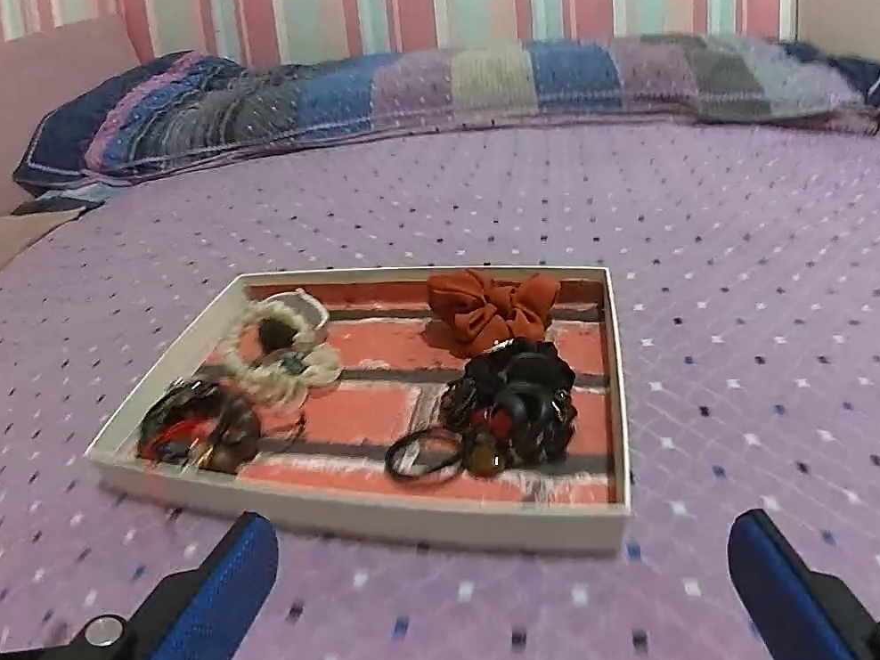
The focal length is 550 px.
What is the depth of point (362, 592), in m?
0.24
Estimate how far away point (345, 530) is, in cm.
27.1
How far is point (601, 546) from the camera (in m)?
0.25
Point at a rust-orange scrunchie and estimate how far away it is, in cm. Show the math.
Pixel: (485, 313)
Endpoints: (436, 317), (553, 303)
Size in the image = √((553 - 436)² + (317 - 303)²) = 118 px
Physical size ≈ 8.7 cm
Depth = focal length · physical size / size in the image = 550 · 8.7 / 118 = 40.6 cm
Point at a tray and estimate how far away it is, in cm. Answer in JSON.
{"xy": [525, 517], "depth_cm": 24.4}
